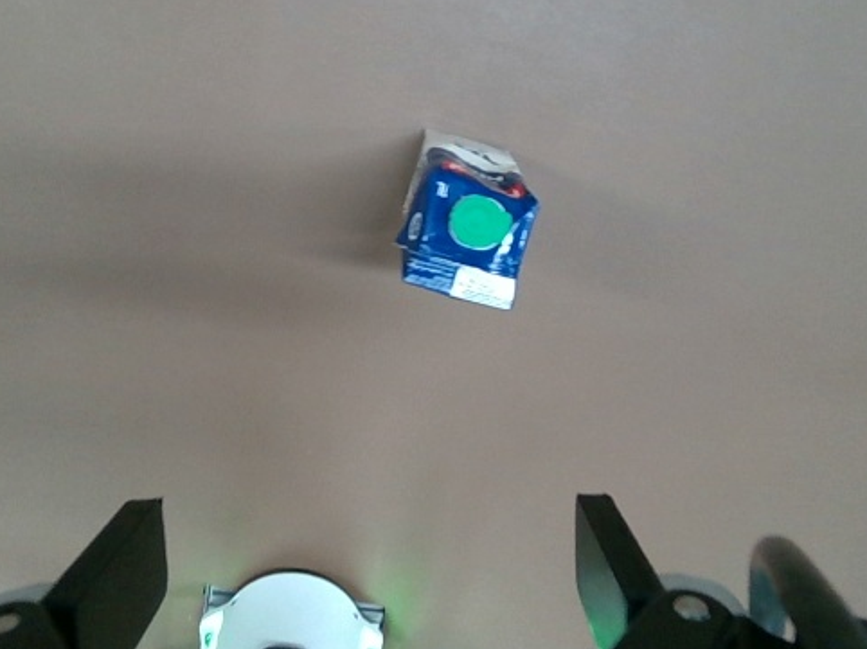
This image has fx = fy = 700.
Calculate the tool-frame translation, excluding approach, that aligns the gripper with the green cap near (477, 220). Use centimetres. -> 5.0cm to the right and 5.0cm up
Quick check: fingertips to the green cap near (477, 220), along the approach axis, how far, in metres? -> around 0.262m
